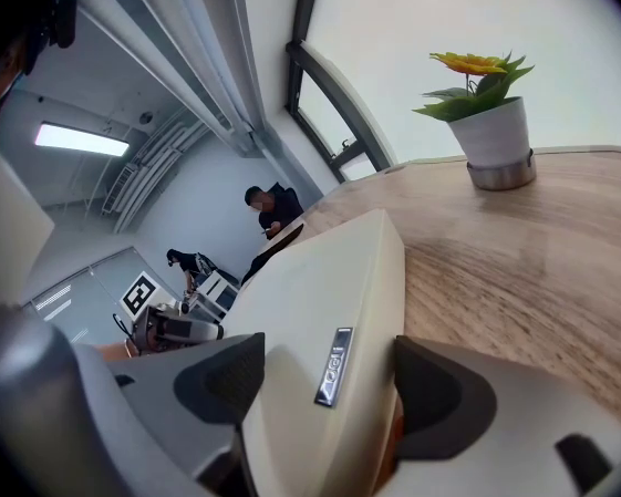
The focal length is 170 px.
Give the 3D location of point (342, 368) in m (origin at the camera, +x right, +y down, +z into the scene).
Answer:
(0.014, 0.055, 0.066)

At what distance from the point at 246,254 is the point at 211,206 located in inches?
41.94

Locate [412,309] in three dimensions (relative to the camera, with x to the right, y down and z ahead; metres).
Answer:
(0.086, 0.052, 0.121)

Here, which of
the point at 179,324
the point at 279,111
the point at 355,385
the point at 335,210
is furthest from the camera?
the point at 279,111

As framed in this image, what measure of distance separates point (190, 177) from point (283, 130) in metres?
2.027

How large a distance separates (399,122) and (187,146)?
3.149m

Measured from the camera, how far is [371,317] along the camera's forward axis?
0.081m

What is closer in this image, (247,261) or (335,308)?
(335,308)

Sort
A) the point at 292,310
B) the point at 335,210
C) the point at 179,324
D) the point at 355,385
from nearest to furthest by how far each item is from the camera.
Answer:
the point at 355,385
the point at 292,310
the point at 179,324
the point at 335,210

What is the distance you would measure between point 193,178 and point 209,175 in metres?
0.335

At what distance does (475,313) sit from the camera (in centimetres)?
7.9

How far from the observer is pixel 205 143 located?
2.476 m

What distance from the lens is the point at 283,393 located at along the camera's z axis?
0.074m

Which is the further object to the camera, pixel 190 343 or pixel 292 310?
pixel 190 343

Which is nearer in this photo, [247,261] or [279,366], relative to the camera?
[279,366]

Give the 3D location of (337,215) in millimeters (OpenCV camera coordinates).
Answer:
(85, -108, 528)

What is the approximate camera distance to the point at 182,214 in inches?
107.70

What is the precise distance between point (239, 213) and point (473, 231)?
3.159 m

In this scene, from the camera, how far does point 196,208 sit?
2.753 m

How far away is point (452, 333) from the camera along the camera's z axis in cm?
8.3

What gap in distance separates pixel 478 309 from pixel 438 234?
0.356ft

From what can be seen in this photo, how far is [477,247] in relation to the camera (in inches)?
4.43

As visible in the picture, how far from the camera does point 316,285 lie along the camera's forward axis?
0.400 feet
